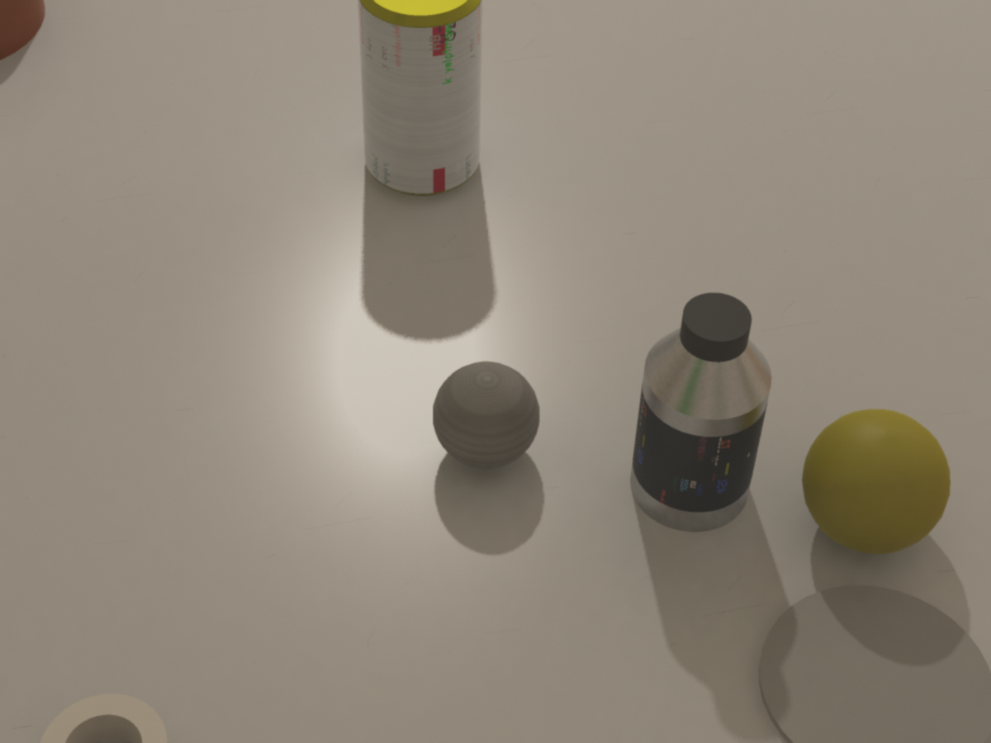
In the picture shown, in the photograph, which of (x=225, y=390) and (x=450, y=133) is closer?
(x=225, y=390)

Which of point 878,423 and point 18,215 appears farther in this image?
point 18,215

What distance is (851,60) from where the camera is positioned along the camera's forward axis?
1062 mm

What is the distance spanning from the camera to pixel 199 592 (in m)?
0.776

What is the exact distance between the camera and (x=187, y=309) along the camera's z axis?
0.899m

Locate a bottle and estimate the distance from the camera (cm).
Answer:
(700, 418), 74.8 cm

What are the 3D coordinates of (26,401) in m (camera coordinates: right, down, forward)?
(-0.234, 0.015, 0.853)

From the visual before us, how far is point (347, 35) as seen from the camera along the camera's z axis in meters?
1.068

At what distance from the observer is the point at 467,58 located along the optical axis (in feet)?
2.970

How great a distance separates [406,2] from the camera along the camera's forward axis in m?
0.884

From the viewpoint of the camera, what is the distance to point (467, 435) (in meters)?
0.796

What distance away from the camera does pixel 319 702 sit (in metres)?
0.738

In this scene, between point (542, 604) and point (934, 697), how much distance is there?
0.176m

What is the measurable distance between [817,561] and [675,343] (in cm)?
13.0

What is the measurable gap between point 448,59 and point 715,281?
18.6 cm

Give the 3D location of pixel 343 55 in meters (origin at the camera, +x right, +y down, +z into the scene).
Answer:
(-0.093, -0.195, 1.053)

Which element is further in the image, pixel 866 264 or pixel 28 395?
pixel 866 264

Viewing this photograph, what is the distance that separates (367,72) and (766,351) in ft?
0.852
